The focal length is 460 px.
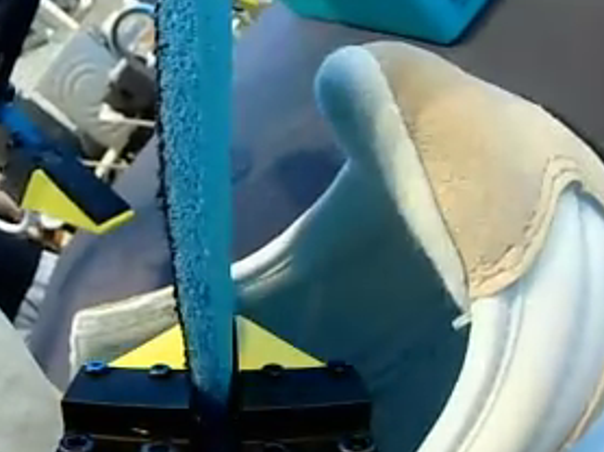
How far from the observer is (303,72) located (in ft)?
1.424

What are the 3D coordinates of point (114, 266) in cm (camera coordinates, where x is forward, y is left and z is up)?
(53.6, 23.1, -5.5)

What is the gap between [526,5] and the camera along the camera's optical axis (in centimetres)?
22.8

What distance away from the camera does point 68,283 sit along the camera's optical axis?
0.663 m

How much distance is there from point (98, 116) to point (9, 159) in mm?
2916

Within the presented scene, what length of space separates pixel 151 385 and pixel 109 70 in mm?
3164

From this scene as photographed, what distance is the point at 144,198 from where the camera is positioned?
1.986 ft

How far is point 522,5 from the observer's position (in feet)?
0.758

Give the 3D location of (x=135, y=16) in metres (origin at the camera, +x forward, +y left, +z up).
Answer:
(2.832, 1.151, 1.474)

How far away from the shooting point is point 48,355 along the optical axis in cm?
52.0

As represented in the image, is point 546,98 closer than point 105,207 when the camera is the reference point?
No

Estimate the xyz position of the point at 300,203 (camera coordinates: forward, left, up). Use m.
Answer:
(0.304, 0.001, 0.015)

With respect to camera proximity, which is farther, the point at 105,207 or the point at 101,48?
the point at 101,48

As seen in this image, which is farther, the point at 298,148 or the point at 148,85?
the point at 148,85

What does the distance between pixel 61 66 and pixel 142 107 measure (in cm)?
78.9

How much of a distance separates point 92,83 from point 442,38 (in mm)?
3064

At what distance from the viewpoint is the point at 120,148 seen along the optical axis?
125.64 inches

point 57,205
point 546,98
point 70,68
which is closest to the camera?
point 57,205

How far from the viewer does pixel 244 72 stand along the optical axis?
60.6 centimetres

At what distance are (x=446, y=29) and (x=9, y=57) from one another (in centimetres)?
24.8

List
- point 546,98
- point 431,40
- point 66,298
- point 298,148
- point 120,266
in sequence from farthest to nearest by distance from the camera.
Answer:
1. point 66,298
2. point 120,266
3. point 298,148
4. point 431,40
5. point 546,98

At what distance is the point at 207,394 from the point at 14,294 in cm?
98.3

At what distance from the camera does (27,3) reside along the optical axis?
146mm
